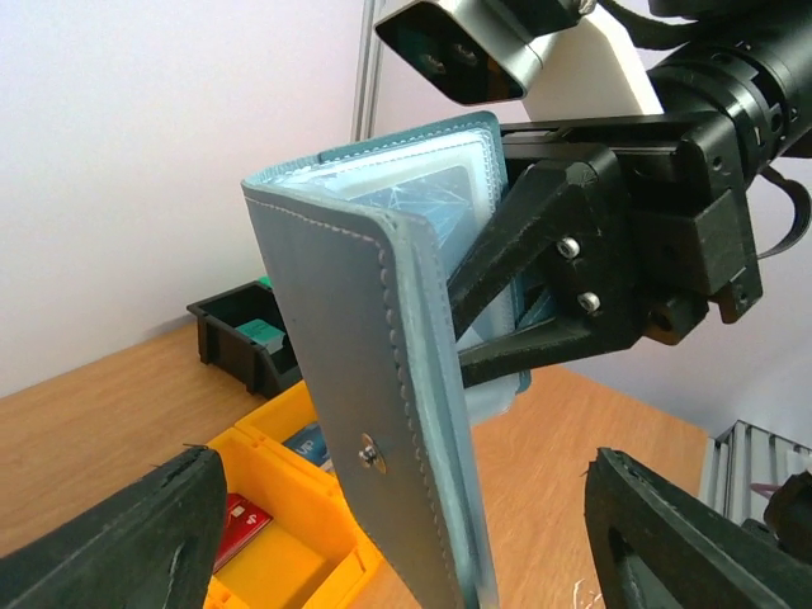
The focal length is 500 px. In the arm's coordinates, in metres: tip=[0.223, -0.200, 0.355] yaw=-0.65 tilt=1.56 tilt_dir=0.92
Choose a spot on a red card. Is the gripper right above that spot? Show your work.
Red card: pixel (246, 519)
Going straight down, the gripper lands at: (405, 476)
Error right in the picture ≈ -0.107 m
Error up in the picture ≈ 0.247 m, after correcting for the viewing angle (in raw pixels, the point is below the landing spot)
Picture right, in the arm's axes = (cos(yaw), sin(yaw)) = (cos(-0.65), sin(-0.65)) = (0.796, -0.605)
Picture up, in the arm's axes = (-sin(yaw), cos(yaw)) = (0.605, 0.796)
Move = error right * picture right + error up * picture up = -0.107 * (0.796, -0.605) + 0.247 * (0.605, 0.796) = (0.064, 0.261) m
Goal = tip + move = (0.223, -0.200) + (0.064, 0.261) = (0.287, 0.061) m
Distance to move = sqrt(0.064^2 + 0.261^2) = 0.269 m
Lined up (within 0.02 m)? 0.269 >= 0.02, so no
